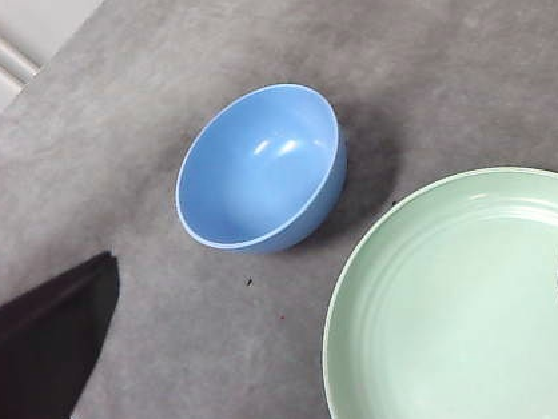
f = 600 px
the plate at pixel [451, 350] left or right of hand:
right
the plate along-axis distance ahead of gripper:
17.1 cm
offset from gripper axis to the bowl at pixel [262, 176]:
left by 6.1 cm, down by 13.9 cm
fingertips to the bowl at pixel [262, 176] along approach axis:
32.6 cm
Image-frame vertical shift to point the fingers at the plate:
down
